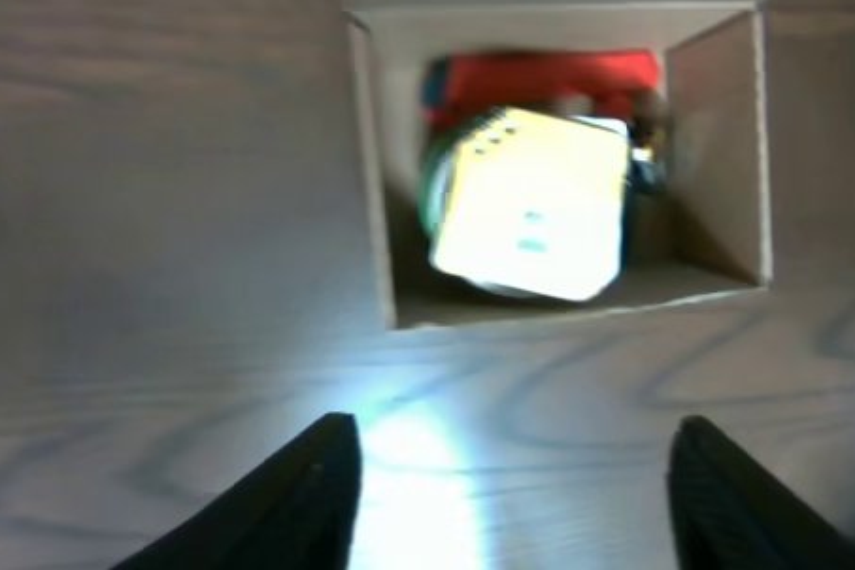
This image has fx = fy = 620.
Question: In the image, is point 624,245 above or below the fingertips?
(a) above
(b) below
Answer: (a) above

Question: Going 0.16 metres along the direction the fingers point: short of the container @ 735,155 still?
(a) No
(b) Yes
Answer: (b) Yes

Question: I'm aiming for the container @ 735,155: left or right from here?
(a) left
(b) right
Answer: (b) right

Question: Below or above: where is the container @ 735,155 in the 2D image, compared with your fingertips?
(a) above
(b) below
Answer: (a) above

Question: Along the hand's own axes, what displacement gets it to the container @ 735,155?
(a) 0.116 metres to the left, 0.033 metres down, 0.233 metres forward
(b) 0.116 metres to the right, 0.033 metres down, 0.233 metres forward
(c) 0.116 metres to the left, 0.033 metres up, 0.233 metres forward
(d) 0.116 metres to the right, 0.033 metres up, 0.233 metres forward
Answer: (b) 0.116 metres to the right, 0.033 metres down, 0.233 metres forward

